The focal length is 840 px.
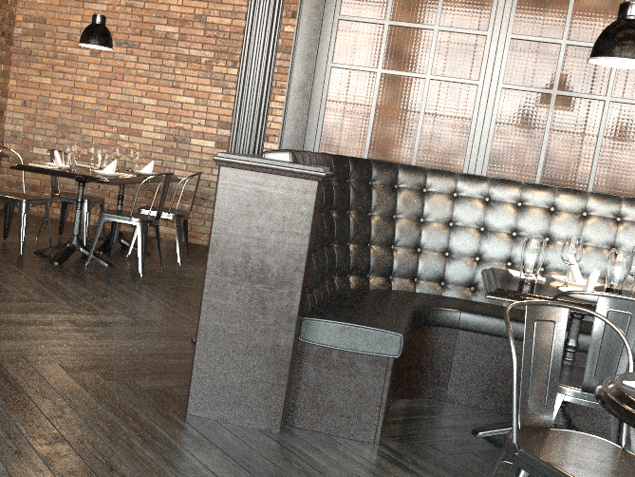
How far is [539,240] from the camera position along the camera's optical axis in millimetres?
3882

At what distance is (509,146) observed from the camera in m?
5.36

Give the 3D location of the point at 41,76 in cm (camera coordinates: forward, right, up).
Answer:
(938, -312, 183)

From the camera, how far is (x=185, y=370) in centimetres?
432

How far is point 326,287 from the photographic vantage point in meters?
4.30

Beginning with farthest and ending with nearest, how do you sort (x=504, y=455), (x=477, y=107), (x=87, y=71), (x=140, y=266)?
(x=87, y=71) → (x=140, y=266) → (x=477, y=107) → (x=504, y=455)

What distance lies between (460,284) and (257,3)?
1.95 metres

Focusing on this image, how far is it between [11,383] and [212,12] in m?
6.12

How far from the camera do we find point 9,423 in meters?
3.20

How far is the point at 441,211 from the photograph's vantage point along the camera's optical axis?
4934 mm

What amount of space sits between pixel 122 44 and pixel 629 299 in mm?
7224

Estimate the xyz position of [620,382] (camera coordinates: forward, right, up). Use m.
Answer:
(2.18, 0.76, -0.36)

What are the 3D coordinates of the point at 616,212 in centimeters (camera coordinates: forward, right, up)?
(484, 166, 14)

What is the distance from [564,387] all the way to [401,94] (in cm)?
261

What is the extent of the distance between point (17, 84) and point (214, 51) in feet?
7.72

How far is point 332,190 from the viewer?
4472 mm

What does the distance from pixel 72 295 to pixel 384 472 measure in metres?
3.06

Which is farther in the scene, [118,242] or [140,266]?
[118,242]

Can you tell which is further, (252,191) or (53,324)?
(53,324)

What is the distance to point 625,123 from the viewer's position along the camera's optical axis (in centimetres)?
524

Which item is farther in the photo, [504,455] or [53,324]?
[53,324]

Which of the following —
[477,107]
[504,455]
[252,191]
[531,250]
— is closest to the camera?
[504,455]

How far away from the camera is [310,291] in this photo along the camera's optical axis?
3898mm
